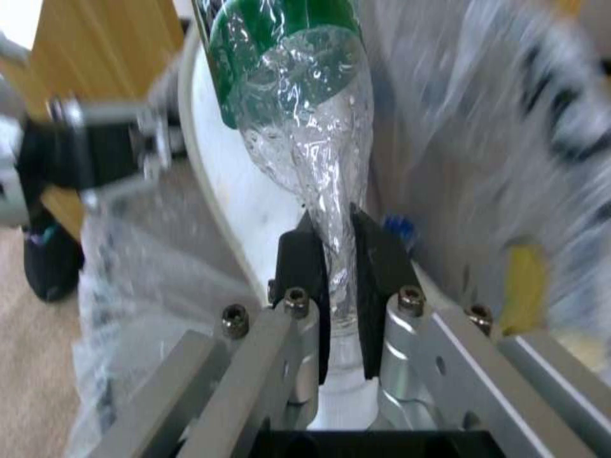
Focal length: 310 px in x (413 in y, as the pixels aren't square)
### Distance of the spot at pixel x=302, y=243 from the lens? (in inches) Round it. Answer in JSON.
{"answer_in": 4}

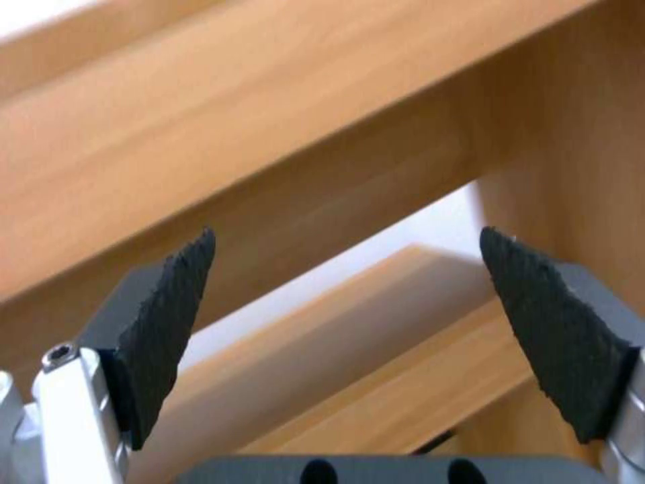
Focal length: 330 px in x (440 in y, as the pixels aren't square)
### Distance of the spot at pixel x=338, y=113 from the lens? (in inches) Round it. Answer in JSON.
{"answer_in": 7}

